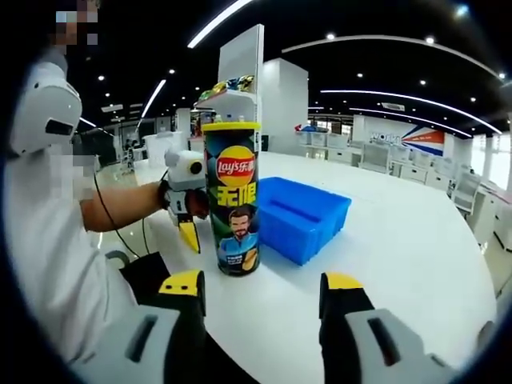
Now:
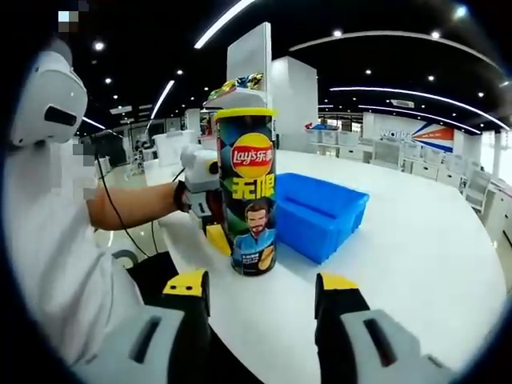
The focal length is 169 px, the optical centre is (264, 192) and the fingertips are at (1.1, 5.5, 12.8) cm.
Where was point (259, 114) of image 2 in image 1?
[242, 127]
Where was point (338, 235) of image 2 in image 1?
[319, 238]
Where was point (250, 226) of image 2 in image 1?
[233, 230]
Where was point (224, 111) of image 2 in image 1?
[210, 124]
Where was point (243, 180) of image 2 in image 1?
[227, 188]
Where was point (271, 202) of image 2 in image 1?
[253, 208]
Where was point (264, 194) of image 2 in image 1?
[246, 201]
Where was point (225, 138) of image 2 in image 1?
[211, 149]
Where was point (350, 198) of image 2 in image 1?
[333, 202]
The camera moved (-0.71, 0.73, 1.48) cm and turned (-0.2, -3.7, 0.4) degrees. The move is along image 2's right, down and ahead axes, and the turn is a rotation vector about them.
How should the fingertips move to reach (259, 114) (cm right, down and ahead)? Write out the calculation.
Same point in image 1: (242, 127)
Lens distortion: too large to triangulate
Estimated depth ≈ 14.6 cm
Right of the camera ≈ -0.5 cm
Down from the camera ≈ -7.3 cm
Offset = (right, down, depth) − fingertips = (-0.5, -7.3, 14.6) − (1.1, 5.5, 12.8) = (-1.6, -12.8, 1.8) cm
Would the fingertips close on that exact spot? no
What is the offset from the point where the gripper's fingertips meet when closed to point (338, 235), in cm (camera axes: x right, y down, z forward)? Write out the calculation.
Same point in image 1: (319, 238)
Lens distortion: small
With the camera's turn undone = (319, 238) rotated by (0.2, 3.7, -0.4) degrees = (332, 238)
Shift in x = 332 − 338 = -6 px, too small to triangulate
Estimated depth ≈ 22.7 cm
Right of the camera ≈ 10.9 cm
Down from the camera ≈ 6.4 cm
Offset = (right, down, depth) − fingertips = (10.9, 6.4, 22.7) − (1.1, 5.5, 12.8) = (9.8, 0.9, 9.9) cm
Would the fingertips close on that exact spot? no
